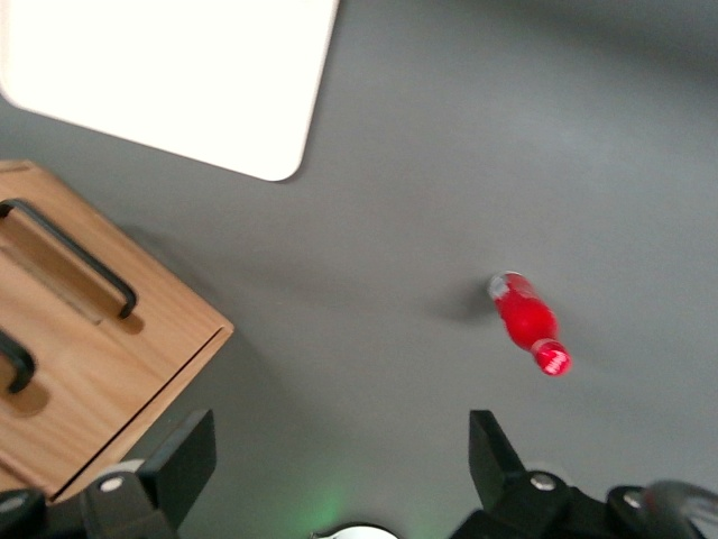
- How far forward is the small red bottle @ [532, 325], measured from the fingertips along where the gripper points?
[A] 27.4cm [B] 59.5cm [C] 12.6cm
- A
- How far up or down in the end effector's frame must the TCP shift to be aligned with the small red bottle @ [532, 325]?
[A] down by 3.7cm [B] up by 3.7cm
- A
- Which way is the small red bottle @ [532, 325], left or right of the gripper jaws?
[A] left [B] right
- B
